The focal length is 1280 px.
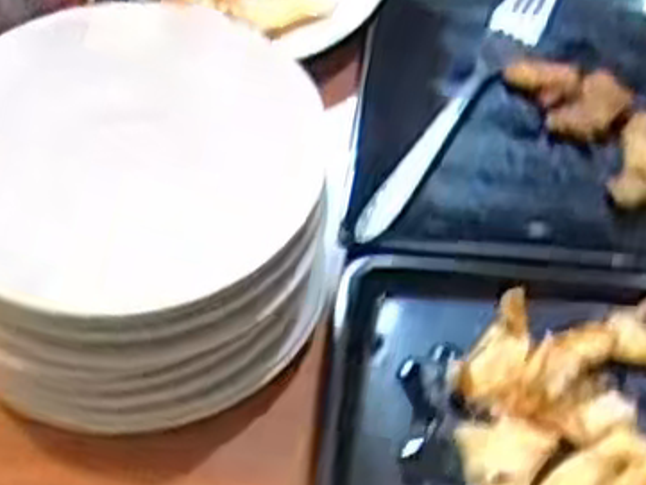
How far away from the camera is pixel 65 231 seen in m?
0.459

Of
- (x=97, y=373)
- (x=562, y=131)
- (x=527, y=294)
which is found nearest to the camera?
(x=97, y=373)

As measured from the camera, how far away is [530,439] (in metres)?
0.493

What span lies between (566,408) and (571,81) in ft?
0.561

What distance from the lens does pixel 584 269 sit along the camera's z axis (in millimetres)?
541

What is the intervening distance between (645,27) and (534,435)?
0.228m

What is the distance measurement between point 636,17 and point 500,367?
0.682 ft

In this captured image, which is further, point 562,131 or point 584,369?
point 562,131

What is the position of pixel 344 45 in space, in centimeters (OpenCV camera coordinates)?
(1.1, -9.4, 62.0)

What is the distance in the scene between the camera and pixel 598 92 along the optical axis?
59.7 centimetres

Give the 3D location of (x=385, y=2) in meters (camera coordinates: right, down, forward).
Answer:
(0.030, -0.115, 0.627)

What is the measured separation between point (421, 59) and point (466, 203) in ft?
0.317

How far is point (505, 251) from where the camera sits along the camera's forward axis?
1.779ft

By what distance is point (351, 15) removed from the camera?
0.632 m

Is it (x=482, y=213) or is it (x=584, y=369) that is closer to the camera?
(x=584, y=369)

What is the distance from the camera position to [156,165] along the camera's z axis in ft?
1.579

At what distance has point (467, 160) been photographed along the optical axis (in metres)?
0.576

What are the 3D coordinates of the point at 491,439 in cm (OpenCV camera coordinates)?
(6.5, 7.6, 49.1)

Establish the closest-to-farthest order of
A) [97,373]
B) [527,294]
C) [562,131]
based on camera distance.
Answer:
[97,373]
[527,294]
[562,131]

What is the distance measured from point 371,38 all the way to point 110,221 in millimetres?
206

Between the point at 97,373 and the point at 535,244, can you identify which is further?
the point at 535,244

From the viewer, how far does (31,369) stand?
0.470 metres

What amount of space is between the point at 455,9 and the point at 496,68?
0.044 m
